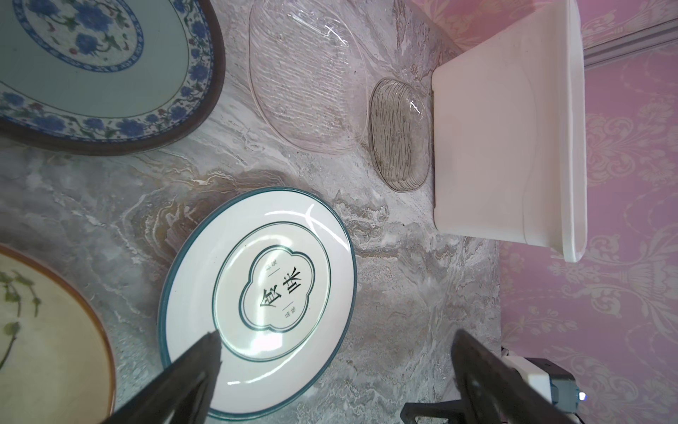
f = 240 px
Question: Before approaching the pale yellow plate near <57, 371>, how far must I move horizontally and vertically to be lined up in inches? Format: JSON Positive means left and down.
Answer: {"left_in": 6.0, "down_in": 1.8}

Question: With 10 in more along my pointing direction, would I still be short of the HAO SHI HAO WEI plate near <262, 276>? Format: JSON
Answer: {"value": false}

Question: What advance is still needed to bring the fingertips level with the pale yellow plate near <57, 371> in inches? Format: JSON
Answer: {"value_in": 0.6}

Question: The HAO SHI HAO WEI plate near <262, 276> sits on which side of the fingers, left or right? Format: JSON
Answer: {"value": "left"}

